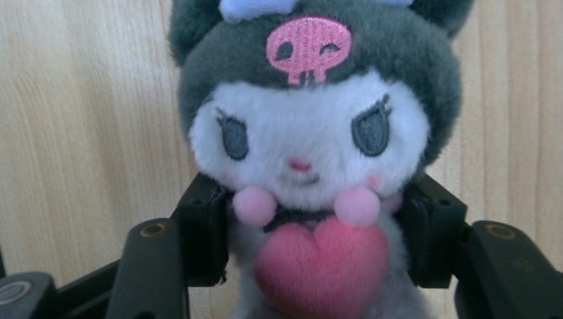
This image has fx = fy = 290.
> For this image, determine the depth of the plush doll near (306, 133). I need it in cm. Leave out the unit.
6.7
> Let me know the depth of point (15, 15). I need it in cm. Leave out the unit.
11.1
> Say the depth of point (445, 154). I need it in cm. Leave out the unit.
11.1
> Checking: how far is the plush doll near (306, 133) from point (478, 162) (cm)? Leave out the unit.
8.4
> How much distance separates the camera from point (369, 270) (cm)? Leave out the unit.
6.7
